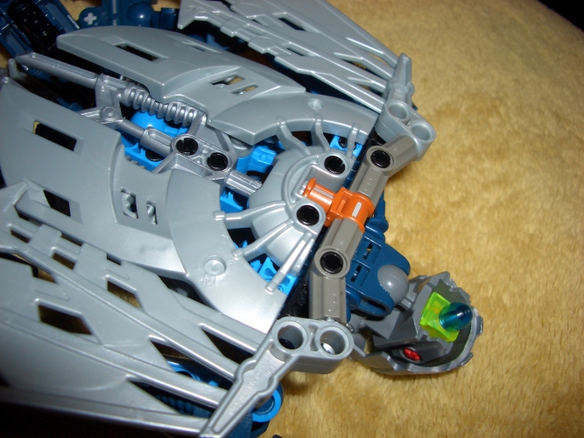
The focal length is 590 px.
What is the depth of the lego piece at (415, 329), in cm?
15.3
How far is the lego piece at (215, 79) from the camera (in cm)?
15.0
